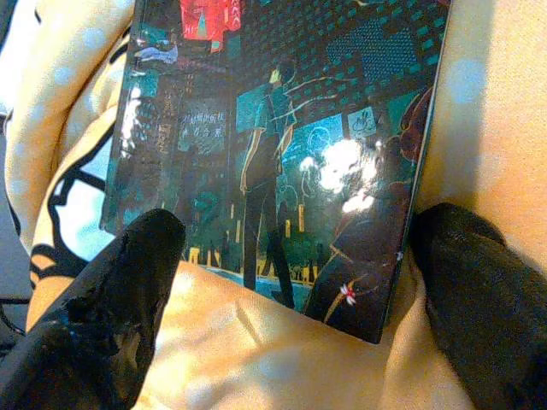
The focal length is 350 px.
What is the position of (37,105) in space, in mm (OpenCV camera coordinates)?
(-134, -56, 197)

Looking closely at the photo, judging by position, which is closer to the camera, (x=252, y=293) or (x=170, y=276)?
(x=170, y=276)

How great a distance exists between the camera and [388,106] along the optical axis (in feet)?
0.299

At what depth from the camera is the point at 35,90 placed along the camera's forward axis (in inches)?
7.62

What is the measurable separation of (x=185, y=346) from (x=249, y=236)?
1.76 inches

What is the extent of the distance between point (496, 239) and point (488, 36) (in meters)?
0.053

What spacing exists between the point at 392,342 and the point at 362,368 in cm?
1.2

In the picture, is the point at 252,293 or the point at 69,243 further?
the point at 69,243

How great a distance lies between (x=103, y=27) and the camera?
18.2 cm

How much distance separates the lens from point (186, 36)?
0.496 ft

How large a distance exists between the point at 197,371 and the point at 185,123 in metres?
0.098

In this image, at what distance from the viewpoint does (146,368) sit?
0.229 feet

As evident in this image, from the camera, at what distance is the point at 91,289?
6.2 centimetres

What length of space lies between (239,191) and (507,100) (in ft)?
0.278

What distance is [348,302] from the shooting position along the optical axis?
0.096 metres

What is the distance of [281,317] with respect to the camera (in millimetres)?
110

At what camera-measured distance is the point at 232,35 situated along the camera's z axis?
13.5 cm

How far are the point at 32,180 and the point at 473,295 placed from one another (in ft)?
0.795

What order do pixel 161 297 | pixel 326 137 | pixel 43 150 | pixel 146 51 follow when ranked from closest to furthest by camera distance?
1. pixel 161 297
2. pixel 326 137
3. pixel 146 51
4. pixel 43 150

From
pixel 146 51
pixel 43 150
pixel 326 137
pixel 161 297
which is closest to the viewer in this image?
pixel 161 297

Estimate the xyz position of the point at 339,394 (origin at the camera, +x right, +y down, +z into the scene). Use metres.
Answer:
(0.018, 0.053, 0.096)

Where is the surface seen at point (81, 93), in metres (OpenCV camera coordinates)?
(-0.113, -0.065, 0.205)

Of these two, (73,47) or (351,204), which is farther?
(73,47)
